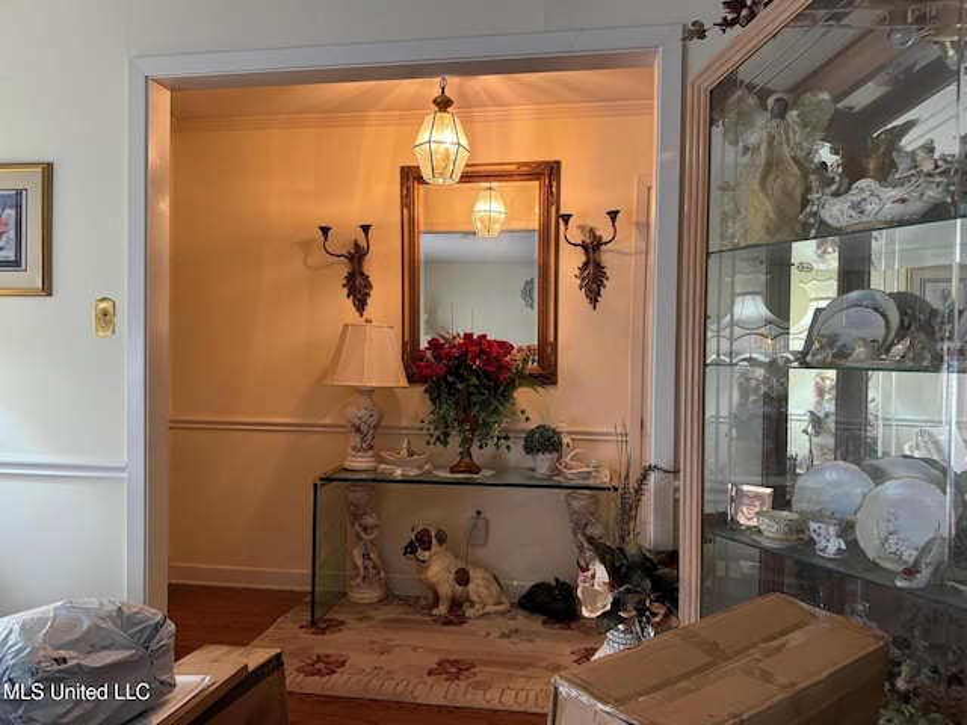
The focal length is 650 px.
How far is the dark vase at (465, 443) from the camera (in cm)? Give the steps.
Edges: (467, 409), (458, 475)
Actual span ≈ 30.9 cm
Span in pixels = √((467 - 458)² + (475 - 409)²) = 67 px
Distance = focal length × actual span / span in pixels = 650 × 30.9 / 67 = 299.8 cm
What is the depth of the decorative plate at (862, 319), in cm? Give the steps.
Edges: (815, 322), (900, 322)
Actual span ≈ 19.3 cm
Span in pixels = 900 - 815 = 85 px
Distance = focal length × actual span / span in pixels = 650 × 19.3 / 85 = 147.6 cm
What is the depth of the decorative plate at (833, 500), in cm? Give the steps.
Edges: (836, 460), (806, 524)
Actual span ≈ 16.5 cm
Span in pixels = √((836 - 806)² + (524 - 460)²) = 71 px
Distance = focal length × actual span / span in pixels = 650 × 16.5 / 71 = 151.1 cm
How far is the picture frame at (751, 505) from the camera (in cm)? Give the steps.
Edges: (728, 505), (772, 505)
Actual span ≈ 11.3 cm
Span in pixels = 772 - 728 = 44 px
Distance = focal length × actual span / span in pixels = 650 × 11.3 / 44 = 166.9 cm
